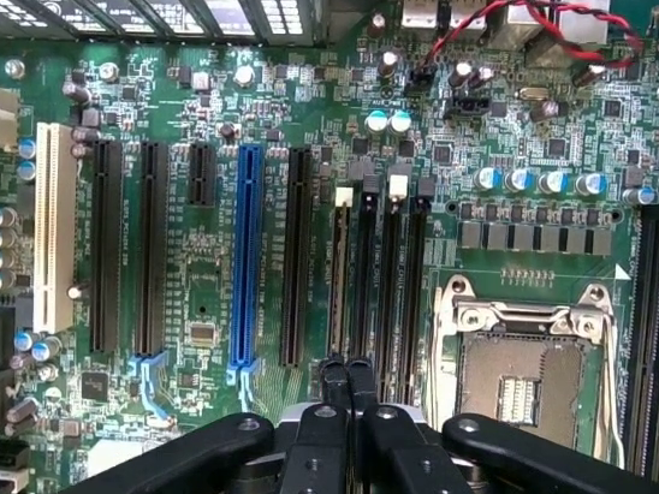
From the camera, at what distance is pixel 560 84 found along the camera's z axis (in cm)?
19.4

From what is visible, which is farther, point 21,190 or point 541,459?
point 21,190

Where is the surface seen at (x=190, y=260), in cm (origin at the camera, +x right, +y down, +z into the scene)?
(-6.0, 0.6, 20.1)

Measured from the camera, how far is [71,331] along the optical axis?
20.3cm

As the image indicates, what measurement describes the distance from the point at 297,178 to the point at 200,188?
40 mm

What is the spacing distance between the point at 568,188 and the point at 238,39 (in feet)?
0.485

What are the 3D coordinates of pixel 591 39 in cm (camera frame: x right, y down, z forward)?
(9.0, -7.2, 16.5)

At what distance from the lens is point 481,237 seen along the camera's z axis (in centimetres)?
19.6

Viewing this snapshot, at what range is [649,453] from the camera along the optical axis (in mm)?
200

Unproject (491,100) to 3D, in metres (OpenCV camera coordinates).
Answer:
(0.064, -0.058, 0.189)

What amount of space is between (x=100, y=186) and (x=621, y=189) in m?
0.213

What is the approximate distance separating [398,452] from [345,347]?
108 millimetres

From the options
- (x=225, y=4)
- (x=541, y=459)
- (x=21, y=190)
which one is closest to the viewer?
(x=541, y=459)

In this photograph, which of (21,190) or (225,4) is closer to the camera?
(225,4)

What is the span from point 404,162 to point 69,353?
0.552ft

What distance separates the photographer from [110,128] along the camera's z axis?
197 mm

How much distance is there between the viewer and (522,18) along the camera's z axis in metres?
0.165

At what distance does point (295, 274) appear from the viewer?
0.191 m

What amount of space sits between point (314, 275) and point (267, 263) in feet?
0.067

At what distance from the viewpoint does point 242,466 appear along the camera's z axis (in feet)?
0.316

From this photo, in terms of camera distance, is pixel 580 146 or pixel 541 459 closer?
pixel 541 459

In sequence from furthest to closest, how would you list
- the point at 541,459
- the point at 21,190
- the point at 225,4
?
the point at 21,190, the point at 225,4, the point at 541,459

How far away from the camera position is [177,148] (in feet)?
0.647
